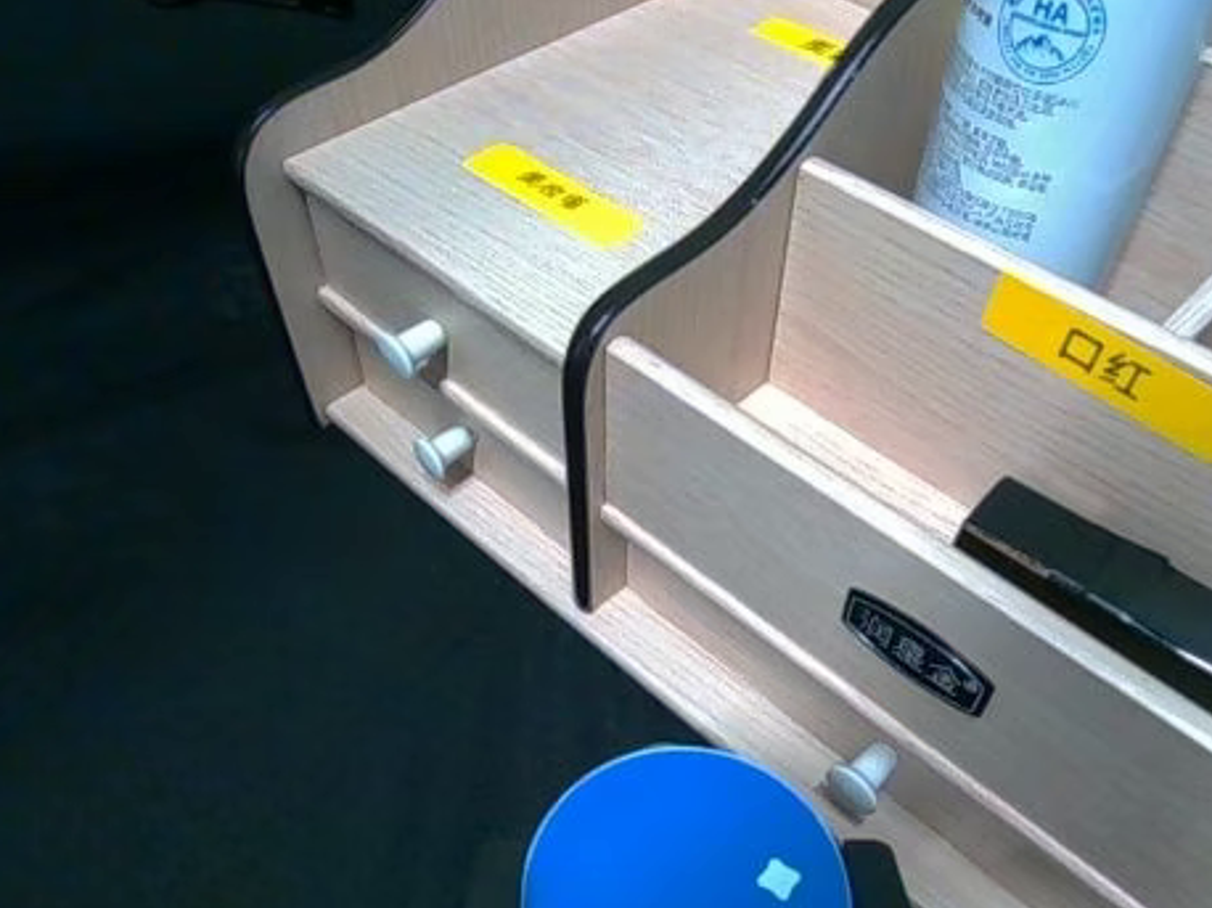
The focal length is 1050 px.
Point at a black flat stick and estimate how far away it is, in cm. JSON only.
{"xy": [1173, 631], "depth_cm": 18.9}
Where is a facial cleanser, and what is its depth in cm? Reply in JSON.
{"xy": [1081, 72], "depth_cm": 17.7}
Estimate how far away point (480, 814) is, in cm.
23.3
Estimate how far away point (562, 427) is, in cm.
22.9
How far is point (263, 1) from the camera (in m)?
0.27
